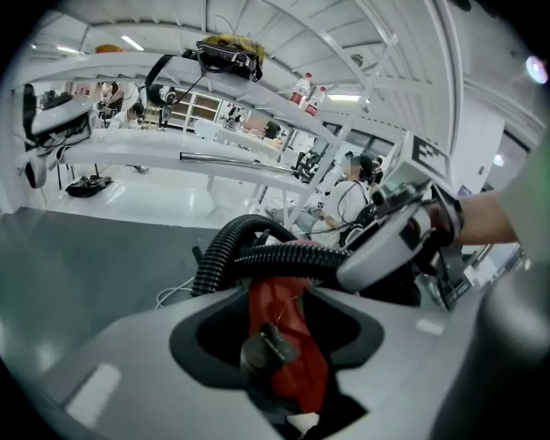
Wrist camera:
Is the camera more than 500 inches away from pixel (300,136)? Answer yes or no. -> No.
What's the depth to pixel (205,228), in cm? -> Around 70.7 centimeters.
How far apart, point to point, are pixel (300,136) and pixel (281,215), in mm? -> Around 5598 millimeters.
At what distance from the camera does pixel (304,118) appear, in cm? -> Around 54.9 centimeters.
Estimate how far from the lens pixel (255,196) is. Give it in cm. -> Around 149.2 centimeters.
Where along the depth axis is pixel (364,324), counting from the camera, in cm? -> Around 3.7 centimeters.
